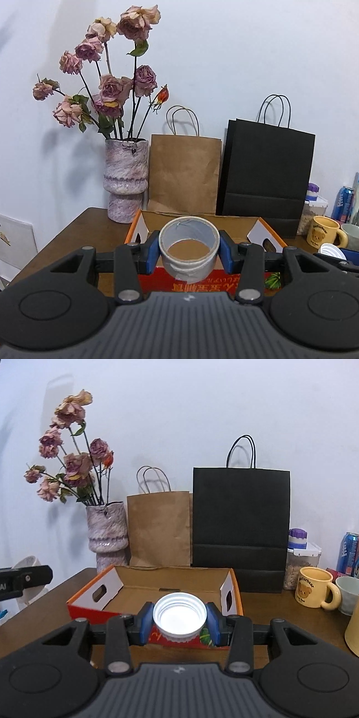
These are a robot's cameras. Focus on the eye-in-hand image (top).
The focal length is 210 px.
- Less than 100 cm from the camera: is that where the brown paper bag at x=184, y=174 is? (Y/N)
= Y
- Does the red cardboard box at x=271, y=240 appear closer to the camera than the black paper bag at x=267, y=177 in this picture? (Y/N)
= Y
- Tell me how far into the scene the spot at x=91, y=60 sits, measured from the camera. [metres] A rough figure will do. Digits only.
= 0.38
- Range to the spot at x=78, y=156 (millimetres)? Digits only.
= 669
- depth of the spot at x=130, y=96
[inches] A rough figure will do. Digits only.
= 24
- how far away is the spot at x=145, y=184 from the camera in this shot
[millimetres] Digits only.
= 588
